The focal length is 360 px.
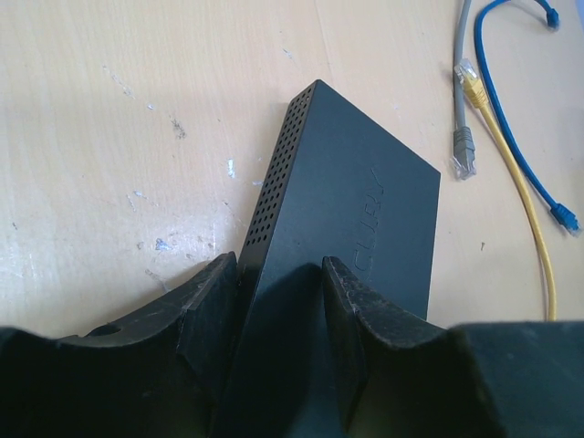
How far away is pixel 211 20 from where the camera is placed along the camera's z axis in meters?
0.174

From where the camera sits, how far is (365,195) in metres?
0.174

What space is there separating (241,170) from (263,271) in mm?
55

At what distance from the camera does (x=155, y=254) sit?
0.139 m

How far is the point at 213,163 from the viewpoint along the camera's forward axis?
0.526 feet

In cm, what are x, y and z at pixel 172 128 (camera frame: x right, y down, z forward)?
(-5.2, -4.1, 15.3)

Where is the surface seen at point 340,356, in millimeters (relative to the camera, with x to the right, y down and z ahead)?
(15, 42, 113)

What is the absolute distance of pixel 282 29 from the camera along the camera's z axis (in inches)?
7.87

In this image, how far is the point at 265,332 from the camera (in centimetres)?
13.2

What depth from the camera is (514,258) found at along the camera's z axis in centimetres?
29.6

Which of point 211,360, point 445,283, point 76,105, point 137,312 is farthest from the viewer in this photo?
point 445,283

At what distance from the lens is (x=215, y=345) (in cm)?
11.7

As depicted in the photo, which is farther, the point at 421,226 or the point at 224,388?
the point at 421,226

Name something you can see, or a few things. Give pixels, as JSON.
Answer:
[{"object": "loose blue cable", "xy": [494, 99]}, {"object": "grey cable", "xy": [464, 151]}]

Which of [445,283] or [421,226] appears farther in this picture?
[445,283]

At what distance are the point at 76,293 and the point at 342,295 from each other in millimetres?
91

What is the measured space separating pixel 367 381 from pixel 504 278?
0.258 metres
